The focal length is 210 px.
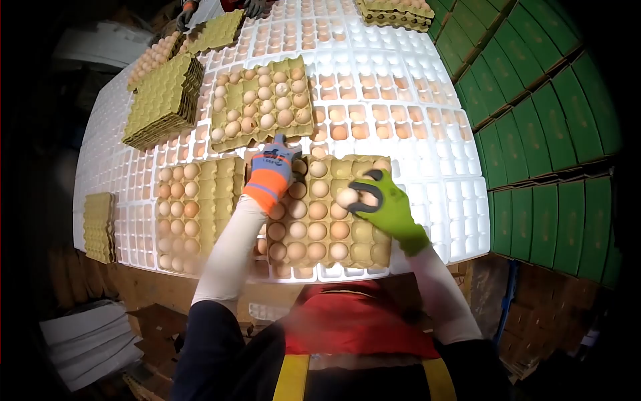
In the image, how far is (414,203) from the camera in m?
0.497

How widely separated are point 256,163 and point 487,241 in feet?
2.241

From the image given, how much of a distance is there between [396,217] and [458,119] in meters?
0.502

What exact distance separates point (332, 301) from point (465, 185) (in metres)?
0.489

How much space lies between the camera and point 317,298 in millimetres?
462

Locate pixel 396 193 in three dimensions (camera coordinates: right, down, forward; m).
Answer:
(0.143, -0.013, 0.347)

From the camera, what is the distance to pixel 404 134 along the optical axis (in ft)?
1.775

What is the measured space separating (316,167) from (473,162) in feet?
1.630

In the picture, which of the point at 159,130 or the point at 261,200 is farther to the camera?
the point at 159,130

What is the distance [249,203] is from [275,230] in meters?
0.155

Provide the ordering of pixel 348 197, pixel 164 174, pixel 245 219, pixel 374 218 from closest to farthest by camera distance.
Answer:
pixel 245 219, pixel 374 218, pixel 348 197, pixel 164 174

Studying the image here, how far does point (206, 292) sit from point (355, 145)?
19.09 inches

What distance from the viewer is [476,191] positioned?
0.481 metres

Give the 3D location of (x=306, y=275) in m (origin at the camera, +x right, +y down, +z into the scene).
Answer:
(-0.025, 0.194, 0.510)

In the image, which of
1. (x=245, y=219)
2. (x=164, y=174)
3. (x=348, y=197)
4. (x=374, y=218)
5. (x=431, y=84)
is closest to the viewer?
(x=245, y=219)

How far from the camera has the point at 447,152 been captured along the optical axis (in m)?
0.503

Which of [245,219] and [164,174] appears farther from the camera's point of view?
[164,174]

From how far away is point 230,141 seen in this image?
51.3cm

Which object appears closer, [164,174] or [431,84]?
[164,174]

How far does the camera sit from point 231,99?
0.521 m

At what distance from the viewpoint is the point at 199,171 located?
1.483 ft

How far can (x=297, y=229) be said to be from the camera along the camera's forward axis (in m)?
0.464

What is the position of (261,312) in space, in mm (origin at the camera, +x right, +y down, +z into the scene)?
(-386, 791, 1252)
